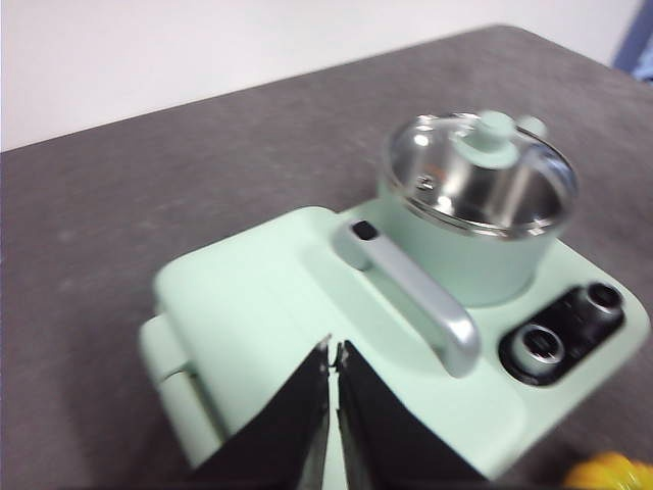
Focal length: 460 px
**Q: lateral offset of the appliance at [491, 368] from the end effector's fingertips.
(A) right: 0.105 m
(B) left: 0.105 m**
A

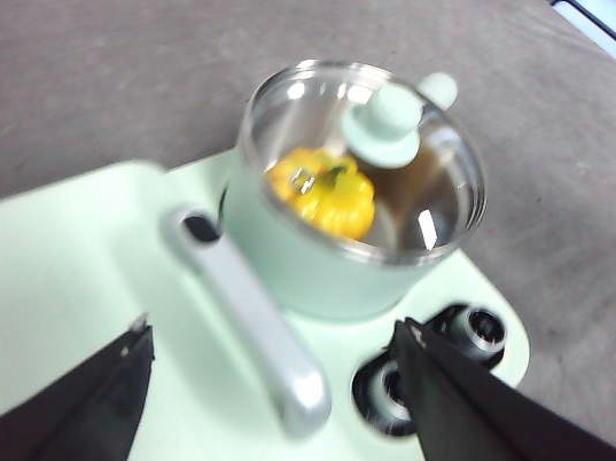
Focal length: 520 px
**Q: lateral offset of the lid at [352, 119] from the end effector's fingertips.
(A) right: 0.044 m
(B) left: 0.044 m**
A

